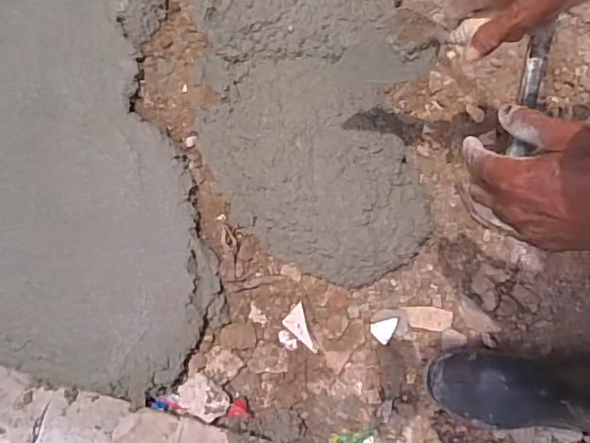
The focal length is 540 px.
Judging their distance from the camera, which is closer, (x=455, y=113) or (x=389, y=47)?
(x=389, y=47)

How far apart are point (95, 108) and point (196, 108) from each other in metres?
0.144

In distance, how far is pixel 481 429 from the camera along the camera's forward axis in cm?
73.4

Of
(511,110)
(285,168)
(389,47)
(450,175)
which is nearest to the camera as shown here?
(511,110)

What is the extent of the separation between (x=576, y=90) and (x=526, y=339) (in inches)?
15.01

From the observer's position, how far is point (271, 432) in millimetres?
717

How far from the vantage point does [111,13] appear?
0.820m

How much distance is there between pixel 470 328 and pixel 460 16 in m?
0.427

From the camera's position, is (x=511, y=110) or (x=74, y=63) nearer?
(x=511, y=110)

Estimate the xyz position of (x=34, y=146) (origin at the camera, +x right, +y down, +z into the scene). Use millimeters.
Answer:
(-372, -107, 776)

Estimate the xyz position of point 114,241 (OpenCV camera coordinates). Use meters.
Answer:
(-0.251, 0.027, 0.753)

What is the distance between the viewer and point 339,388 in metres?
0.730

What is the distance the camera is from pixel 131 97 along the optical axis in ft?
2.628

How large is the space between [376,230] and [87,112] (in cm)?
44.6

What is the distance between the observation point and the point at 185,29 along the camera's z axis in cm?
82.9

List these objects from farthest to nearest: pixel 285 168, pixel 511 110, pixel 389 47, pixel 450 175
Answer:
pixel 450 175 > pixel 285 168 > pixel 389 47 > pixel 511 110

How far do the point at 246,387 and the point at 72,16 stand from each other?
605mm

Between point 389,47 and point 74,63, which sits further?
point 74,63

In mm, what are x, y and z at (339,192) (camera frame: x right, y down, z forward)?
(58, -37, 706)

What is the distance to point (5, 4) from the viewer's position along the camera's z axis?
82.9 centimetres

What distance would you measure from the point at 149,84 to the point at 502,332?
624 mm

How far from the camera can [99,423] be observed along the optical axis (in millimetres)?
714

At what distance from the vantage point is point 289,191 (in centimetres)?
71.5
